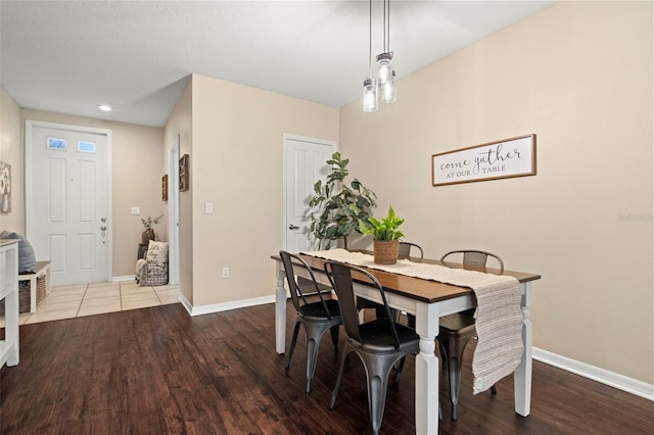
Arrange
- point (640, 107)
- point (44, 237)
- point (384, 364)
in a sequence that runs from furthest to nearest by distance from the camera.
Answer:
point (44, 237), point (640, 107), point (384, 364)

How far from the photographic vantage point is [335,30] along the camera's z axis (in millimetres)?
2633

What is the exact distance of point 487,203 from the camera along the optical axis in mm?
2775

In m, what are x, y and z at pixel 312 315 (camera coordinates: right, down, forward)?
(-0.10, 0.63, 2.12)

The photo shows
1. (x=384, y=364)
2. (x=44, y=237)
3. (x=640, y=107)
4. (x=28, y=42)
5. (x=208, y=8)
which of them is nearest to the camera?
(x=384, y=364)

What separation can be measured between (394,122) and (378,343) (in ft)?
8.90

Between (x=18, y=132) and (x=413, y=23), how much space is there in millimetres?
5112

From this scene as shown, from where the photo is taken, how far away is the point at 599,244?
2.15 metres

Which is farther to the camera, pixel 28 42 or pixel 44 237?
pixel 44 237

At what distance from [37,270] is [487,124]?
5.00 m

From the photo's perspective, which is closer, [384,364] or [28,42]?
[384,364]

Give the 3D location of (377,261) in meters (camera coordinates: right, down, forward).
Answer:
(0.34, 0.30, 2.18)

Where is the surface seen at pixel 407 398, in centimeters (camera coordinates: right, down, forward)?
(48, 107, 194)

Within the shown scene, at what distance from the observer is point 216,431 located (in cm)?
164

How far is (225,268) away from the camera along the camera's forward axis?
3.68 meters

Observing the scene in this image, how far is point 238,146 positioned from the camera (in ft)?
12.4

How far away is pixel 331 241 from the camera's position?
4.43 meters

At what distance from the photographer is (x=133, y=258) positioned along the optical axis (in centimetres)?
531

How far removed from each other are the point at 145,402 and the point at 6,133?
3.92m

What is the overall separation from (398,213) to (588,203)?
68.9 inches

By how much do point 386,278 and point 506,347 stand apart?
646 mm

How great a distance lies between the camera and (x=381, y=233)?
2121 mm

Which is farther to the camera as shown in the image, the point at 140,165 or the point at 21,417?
the point at 140,165
